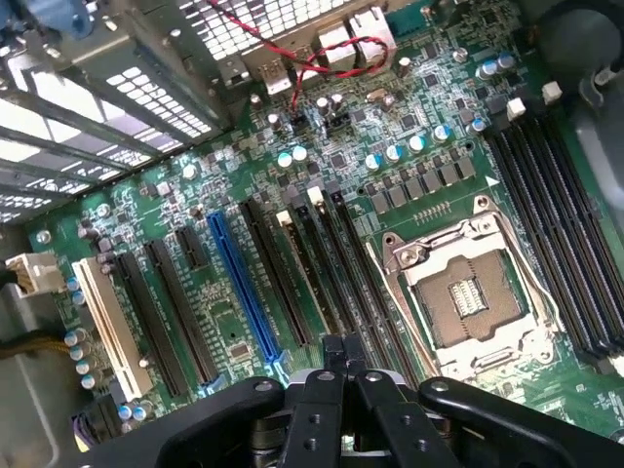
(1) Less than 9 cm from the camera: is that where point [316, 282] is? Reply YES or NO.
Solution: NO.
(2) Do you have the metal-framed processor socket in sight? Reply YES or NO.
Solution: YES.
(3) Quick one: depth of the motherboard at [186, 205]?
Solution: 22.8 cm.
